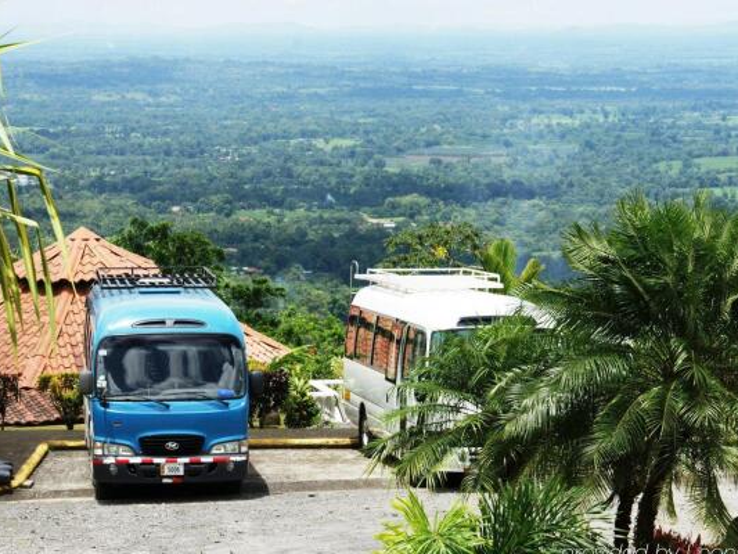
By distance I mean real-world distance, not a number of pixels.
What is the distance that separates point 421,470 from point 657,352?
10.1 feet

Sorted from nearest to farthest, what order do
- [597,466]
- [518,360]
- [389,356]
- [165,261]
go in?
[597,466] → [518,360] → [389,356] → [165,261]

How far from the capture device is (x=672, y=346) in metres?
13.0

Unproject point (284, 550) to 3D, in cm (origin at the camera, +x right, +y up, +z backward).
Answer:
(-86, -280, -1515)

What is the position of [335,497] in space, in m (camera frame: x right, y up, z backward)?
(-0.41, -2.73, -18.31)

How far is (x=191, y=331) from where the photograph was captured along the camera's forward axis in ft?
58.9

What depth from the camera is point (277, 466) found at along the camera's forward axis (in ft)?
69.0

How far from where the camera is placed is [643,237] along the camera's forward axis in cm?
1328

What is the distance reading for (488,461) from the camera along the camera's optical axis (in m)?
13.9

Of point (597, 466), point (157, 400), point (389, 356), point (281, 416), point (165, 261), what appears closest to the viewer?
point (597, 466)

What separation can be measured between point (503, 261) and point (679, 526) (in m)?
13.0

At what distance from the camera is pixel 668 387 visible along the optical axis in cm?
1267

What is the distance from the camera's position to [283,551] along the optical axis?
1508cm

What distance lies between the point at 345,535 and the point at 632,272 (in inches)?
183

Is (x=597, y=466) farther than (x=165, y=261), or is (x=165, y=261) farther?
(x=165, y=261)

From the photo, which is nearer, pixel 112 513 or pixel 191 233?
pixel 112 513

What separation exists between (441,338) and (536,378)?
558 centimetres

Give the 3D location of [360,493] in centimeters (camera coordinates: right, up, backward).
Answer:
(-10, -273, -1867)

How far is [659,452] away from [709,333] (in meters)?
1.15

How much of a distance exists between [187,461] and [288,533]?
7.40ft

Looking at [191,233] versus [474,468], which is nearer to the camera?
[474,468]

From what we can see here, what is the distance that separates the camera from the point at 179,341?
18.0m

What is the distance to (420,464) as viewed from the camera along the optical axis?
15.1 m
